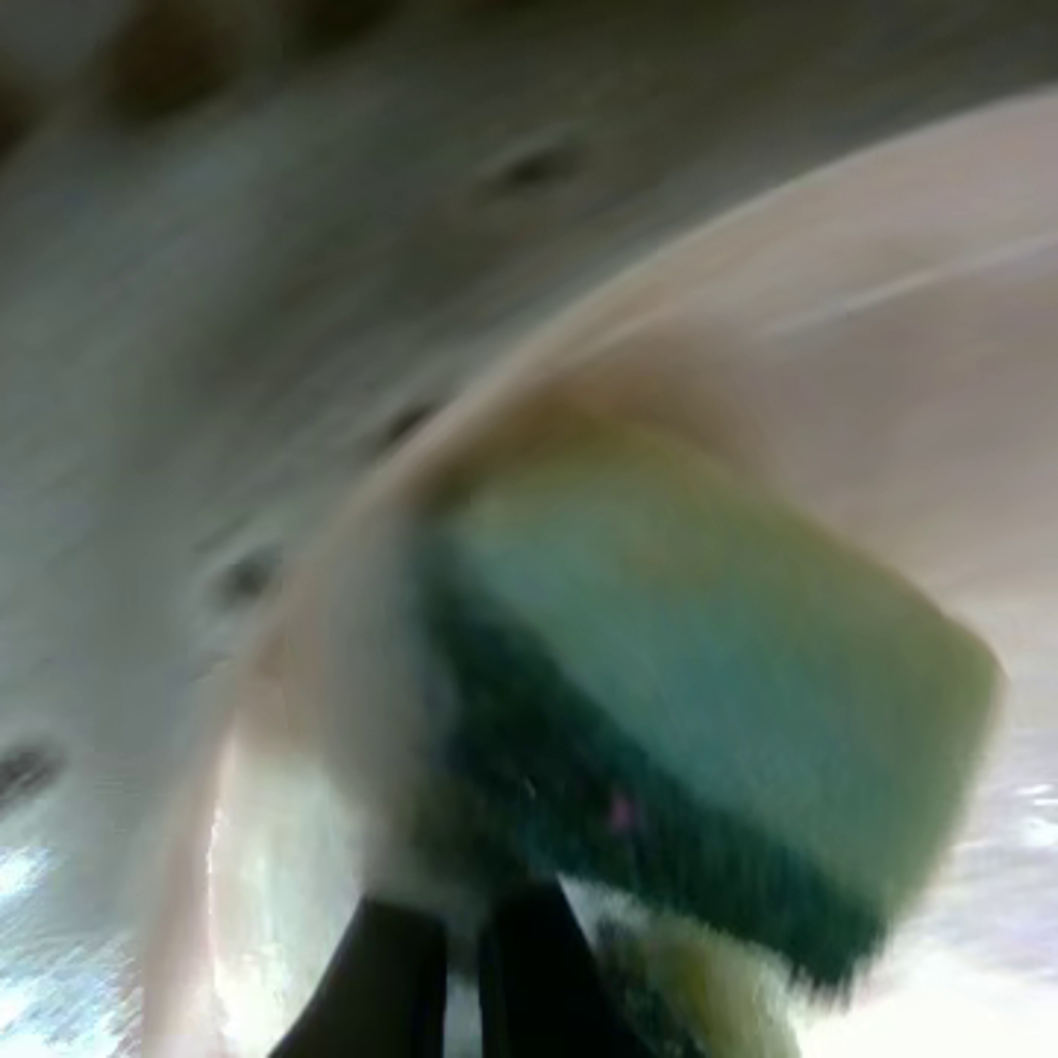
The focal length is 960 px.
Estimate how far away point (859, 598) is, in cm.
9.5
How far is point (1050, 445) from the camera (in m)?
0.09
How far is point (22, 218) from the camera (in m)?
0.08
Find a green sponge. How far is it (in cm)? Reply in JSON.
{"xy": [721, 695], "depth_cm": 9.3}
